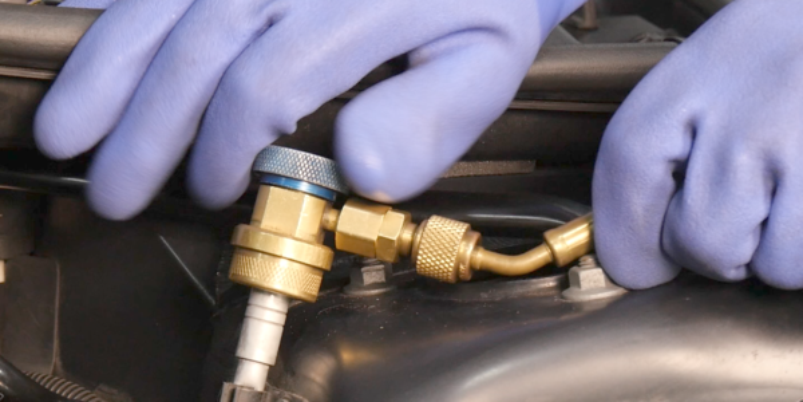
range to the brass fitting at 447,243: 11.3in.
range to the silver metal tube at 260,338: 11.1in.
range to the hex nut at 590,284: 11.7in.
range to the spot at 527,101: 11.7in.
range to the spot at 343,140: 10.6in.
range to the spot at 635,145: 10.9in.
